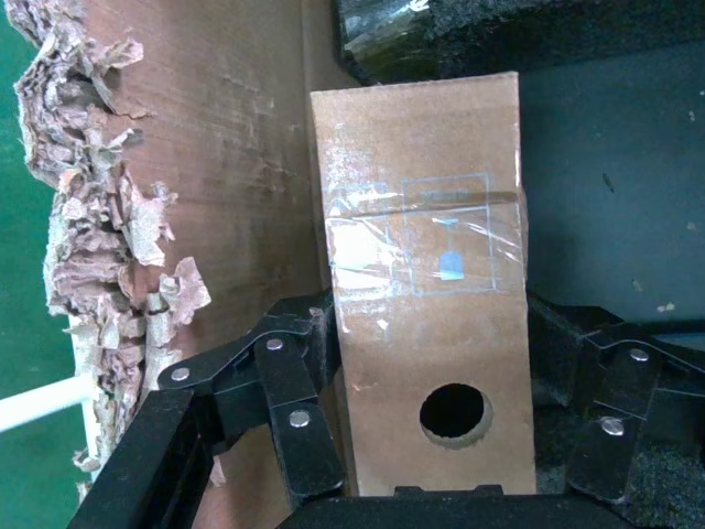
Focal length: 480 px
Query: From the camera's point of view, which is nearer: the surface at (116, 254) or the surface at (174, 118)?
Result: Weighing the surface at (116, 254) against the surface at (174, 118) for camera distance, the nearer is the surface at (116, 254).
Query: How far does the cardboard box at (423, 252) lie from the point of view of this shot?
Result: The range from the camera to the cardboard box at (423, 252) is 134 millimeters.
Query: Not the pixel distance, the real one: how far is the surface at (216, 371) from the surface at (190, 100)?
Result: Measured point to point, the surface at (216, 371) and the surface at (190, 100) are 124 millimeters apart.
